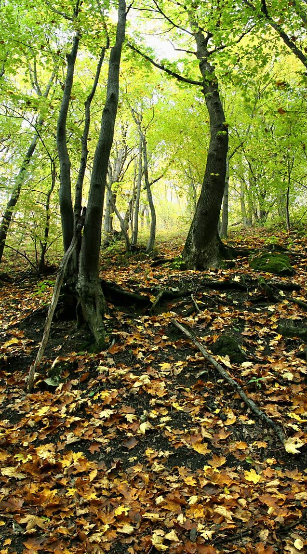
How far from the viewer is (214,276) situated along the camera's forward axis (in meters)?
7.55

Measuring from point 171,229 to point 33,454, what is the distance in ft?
98.0

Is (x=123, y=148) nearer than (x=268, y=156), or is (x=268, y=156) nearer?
(x=268, y=156)

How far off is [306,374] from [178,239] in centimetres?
1636

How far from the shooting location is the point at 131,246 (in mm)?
14574

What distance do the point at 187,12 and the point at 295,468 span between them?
1036cm

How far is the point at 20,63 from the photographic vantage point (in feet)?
29.3

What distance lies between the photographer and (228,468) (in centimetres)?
354

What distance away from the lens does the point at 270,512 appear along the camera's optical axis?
298cm

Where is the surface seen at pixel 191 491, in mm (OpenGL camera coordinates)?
(375, -2053, -3335)

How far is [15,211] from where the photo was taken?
10.4 metres

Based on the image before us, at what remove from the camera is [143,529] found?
3.04 meters

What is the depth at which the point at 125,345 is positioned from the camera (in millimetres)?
5703

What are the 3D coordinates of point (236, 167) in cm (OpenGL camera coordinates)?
(490, 648, -1914)

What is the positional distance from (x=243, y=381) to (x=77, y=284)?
3.42 metres

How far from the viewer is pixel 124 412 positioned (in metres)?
4.48

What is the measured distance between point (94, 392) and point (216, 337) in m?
2.07

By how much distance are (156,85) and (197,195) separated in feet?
34.0

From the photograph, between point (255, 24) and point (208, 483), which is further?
point (255, 24)

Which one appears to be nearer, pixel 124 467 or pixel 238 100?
pixel 124 467

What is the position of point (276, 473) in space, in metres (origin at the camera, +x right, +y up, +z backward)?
(1.22, -1.94, -3.37)

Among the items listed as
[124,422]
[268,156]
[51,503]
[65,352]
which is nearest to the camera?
[51,503]

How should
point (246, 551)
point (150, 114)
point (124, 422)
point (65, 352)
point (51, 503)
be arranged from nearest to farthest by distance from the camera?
point (246, 551)
point (51, 503)
point (124, 422)
point (65, 352)
point (150, 114)
